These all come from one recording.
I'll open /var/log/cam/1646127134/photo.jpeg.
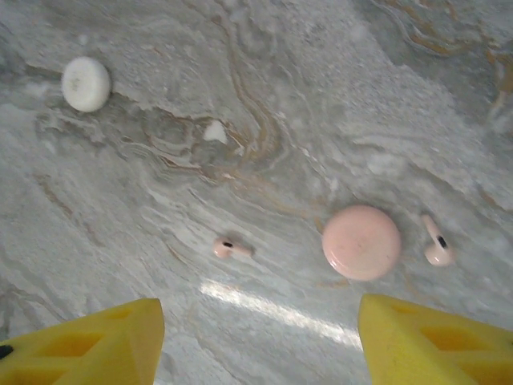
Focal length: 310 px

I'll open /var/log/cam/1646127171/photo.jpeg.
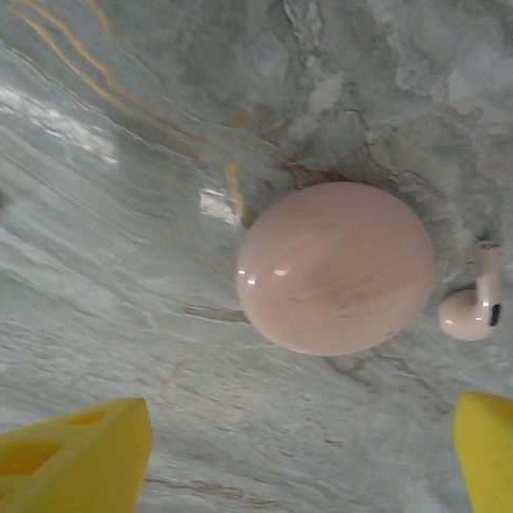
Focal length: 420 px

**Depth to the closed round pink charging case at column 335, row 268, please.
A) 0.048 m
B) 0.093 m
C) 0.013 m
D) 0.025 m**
B

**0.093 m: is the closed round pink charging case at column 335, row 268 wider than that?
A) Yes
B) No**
B

